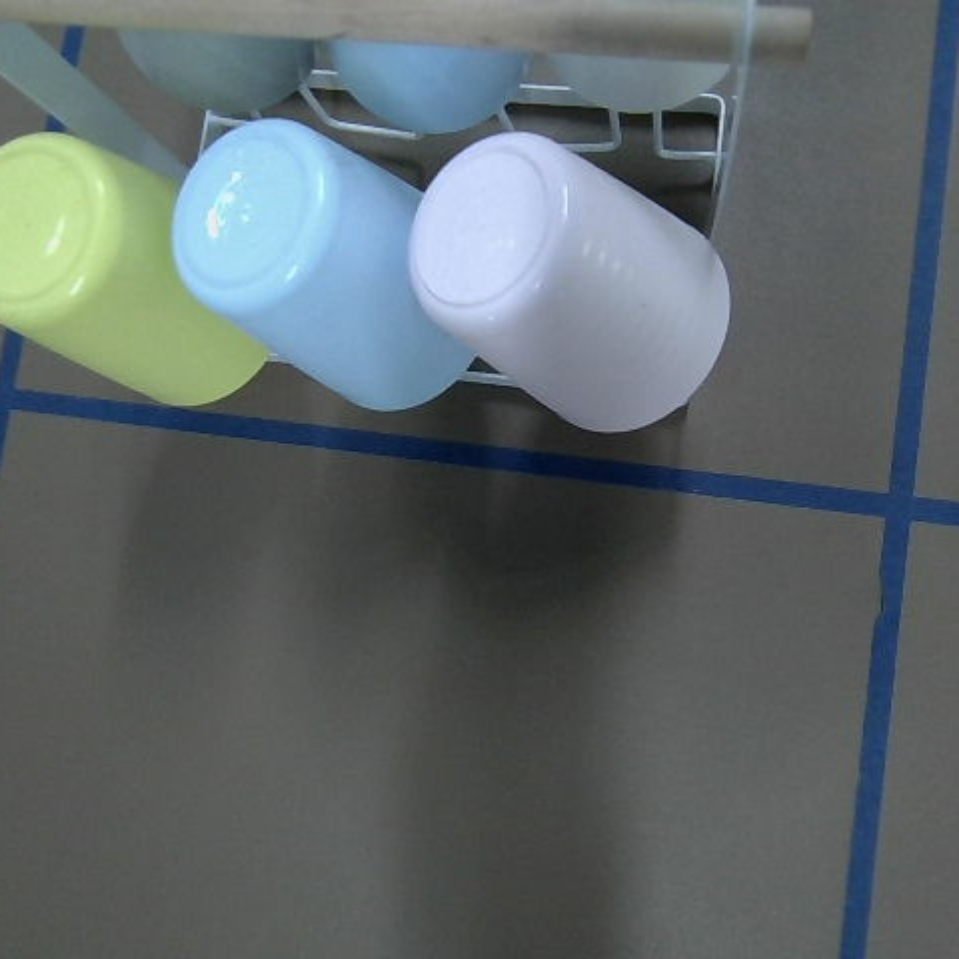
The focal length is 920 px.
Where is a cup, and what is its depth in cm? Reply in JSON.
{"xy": [578, 284], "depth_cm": 24.2}
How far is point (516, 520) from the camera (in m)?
0.393
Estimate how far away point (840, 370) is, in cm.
38.3
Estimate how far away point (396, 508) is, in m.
0.400
